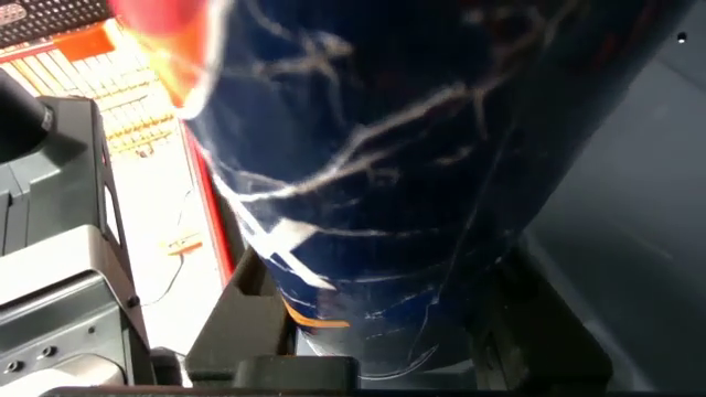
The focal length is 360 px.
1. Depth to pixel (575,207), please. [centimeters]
The camera is 17.9 centimeters from pixel (575,207).
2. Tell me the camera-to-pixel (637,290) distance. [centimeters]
Looks like 15.5 centimeters.
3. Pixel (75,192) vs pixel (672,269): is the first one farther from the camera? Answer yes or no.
Yes.
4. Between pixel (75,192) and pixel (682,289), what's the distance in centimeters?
Estimated: 49.8 centimeters.
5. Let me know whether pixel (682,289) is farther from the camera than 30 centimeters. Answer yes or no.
No.
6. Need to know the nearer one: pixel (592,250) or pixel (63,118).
Pretty sure it's pixel (592,250).
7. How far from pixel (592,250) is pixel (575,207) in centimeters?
Around 2.3 centimeters.
